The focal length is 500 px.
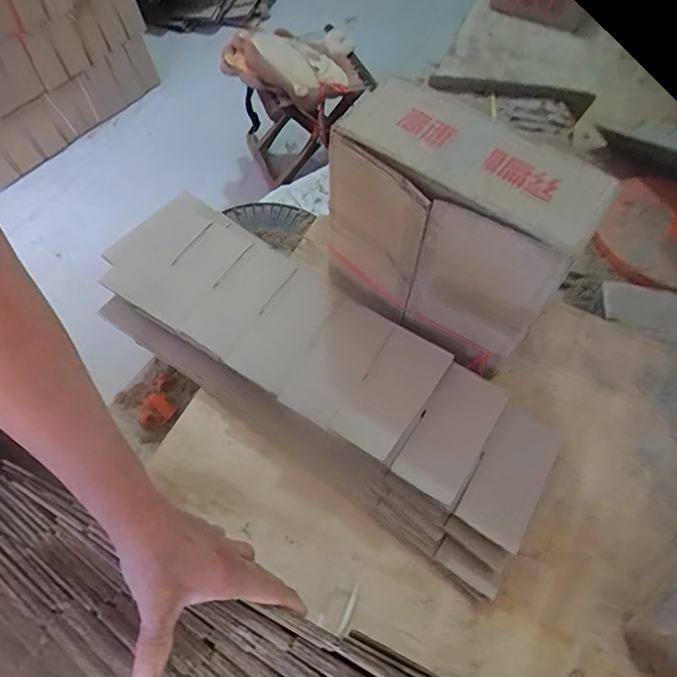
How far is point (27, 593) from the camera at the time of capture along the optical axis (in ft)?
1.266

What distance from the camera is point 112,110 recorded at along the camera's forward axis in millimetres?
1455

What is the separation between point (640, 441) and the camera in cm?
66.4

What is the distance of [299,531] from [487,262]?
37.2 cm

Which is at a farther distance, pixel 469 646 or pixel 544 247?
pixel 469 646

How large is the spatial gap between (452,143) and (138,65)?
1.309m

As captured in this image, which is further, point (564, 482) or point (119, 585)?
point (564, 482)

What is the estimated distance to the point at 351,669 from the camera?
372 millimetres

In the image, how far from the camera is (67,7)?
3.953ft

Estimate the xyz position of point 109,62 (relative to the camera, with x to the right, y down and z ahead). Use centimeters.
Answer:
(-63.8, -77.0, 139.1)

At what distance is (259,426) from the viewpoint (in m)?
0.641

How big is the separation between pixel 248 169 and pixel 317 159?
0.660 ft

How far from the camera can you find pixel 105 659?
0.366m

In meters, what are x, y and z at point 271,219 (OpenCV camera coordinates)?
(-0.116, -0.206, 0.864)

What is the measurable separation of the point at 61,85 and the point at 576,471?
1532 millimetres

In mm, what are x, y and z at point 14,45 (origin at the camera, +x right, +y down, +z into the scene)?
(-747, -676, 1152)

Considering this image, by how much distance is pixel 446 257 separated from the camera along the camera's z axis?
1.794ft

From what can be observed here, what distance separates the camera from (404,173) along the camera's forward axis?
1.646ft

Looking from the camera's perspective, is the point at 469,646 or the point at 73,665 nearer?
the point at 73,665

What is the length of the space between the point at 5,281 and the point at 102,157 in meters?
1.367

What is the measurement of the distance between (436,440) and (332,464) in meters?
0.129

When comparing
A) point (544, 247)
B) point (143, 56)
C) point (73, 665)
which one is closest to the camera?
point (73, 665)

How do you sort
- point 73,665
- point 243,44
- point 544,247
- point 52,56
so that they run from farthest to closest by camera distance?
1. point 52,56
2. point 243,44
3. point 544,247
4. point 73,665
